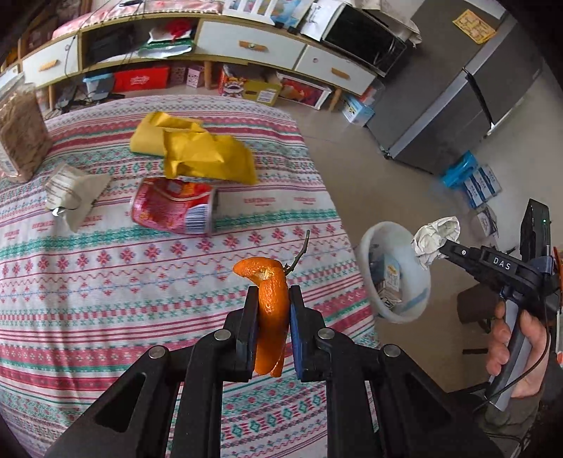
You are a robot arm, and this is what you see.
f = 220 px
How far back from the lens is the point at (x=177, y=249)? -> 212 mm
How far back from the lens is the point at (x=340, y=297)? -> 263 mm
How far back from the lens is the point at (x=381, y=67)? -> 819 mm
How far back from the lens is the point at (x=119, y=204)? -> 204 mm
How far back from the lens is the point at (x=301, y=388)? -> 191 mm
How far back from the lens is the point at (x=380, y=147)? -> 1234 mm
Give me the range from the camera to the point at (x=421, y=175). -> 1415 mm
